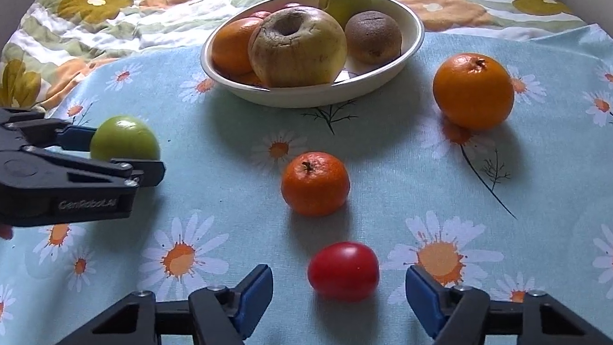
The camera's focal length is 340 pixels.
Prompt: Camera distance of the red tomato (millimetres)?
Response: around 156 millimetres

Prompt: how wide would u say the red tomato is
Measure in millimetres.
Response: around 35 millimetres

